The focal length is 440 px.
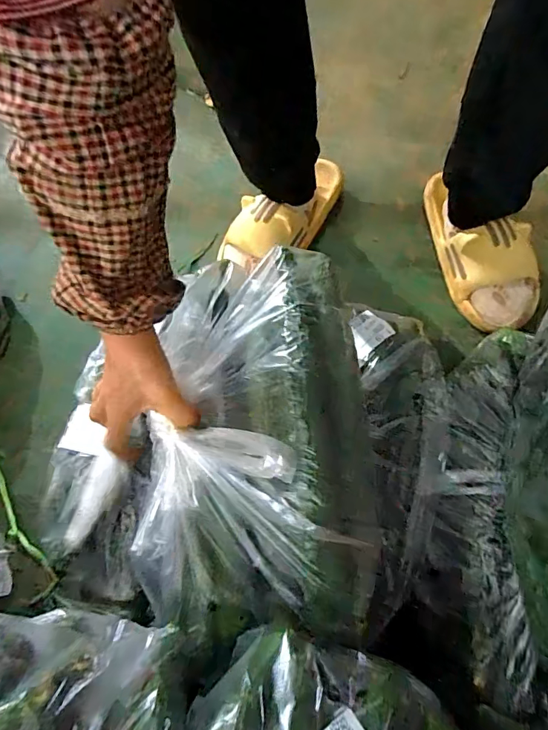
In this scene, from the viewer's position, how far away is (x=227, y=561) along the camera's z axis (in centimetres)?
33.7

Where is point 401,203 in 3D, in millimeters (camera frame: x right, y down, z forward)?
(195, -248, 672)

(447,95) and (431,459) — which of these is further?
(447,95)

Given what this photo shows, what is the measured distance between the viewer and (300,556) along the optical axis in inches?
11.58

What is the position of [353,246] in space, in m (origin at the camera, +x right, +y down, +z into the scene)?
(0.118, -0.176, 0.649)

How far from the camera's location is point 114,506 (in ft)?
1.380

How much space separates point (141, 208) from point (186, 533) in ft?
0.779

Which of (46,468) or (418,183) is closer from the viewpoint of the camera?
(46,468)

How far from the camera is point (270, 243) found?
583 mm

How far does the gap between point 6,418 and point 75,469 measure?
193mm

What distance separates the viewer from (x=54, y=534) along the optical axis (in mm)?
431

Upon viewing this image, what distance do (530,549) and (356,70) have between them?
2.872 feet

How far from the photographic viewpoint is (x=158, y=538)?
33.9cm

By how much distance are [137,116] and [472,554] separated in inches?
16.82

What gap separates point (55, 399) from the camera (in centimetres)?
58.2

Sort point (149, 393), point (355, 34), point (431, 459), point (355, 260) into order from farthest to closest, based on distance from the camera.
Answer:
point (355, 34) → point (355, 260) → point (431, 459) → point (149, 393)

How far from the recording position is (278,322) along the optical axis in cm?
34.8

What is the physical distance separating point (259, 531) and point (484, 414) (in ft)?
0.892

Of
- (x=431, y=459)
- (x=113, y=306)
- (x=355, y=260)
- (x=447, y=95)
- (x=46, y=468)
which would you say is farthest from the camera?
(x=447, y=95)

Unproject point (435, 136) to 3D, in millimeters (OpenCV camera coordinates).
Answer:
(262, -371, 712)

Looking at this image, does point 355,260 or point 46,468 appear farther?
point 355,260

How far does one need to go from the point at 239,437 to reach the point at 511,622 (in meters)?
0.270

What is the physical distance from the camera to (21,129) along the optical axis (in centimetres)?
23.0
